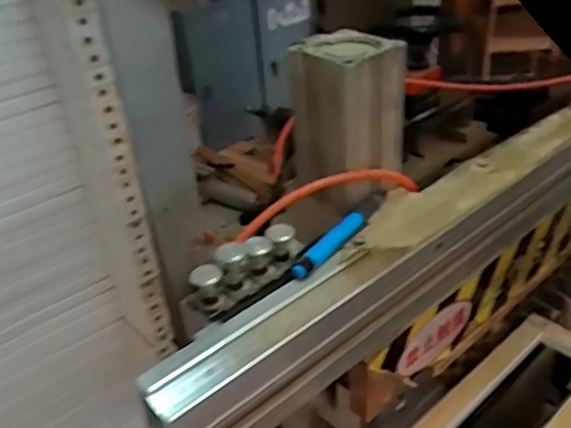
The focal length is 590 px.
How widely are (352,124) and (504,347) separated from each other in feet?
1.197

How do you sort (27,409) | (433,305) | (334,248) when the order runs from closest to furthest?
(334,248), (433,305), (27,409)

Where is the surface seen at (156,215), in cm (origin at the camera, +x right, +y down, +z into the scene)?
(-21.6, 0.2, 98.5)

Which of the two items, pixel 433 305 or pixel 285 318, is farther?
pixel 433 305

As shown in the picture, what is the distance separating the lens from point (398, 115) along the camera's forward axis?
452 mm

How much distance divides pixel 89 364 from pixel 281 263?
1.259 ft

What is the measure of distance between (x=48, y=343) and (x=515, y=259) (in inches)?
19.45

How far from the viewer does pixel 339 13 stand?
1.396 meters

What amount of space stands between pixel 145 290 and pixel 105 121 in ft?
0.632

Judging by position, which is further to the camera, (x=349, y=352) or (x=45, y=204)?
(x=45, y=204)

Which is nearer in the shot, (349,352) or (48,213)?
(349,352)

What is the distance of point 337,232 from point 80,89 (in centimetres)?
24.4

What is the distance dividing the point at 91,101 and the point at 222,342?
0.236 metres

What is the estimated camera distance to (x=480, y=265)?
526mm

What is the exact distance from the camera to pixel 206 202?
1.121 meters

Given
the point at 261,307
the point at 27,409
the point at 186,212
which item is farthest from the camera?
the point at 186,212

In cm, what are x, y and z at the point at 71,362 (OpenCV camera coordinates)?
(-24.1, 16.8, 66.7)

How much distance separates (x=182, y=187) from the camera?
1.020 meters

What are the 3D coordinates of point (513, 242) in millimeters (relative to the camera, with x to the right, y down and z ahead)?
(216, 27, 560)

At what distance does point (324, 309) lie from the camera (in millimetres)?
388

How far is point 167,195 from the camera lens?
99.7 cm

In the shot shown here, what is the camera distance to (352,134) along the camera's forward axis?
430 millimetres

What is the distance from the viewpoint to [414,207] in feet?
1.517
